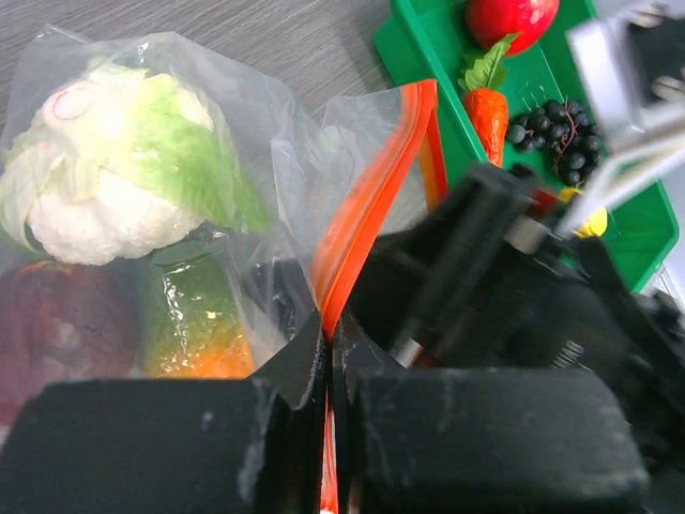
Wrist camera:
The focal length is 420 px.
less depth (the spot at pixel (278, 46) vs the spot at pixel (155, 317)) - The spot at pixel (155, 317)
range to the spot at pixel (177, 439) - 31 mm
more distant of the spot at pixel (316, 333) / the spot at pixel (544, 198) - The spot at pixel (544, 198)
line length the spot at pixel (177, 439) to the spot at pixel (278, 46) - 354 mm
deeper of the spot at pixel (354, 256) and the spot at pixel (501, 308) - The spot at pixel (501, 308)
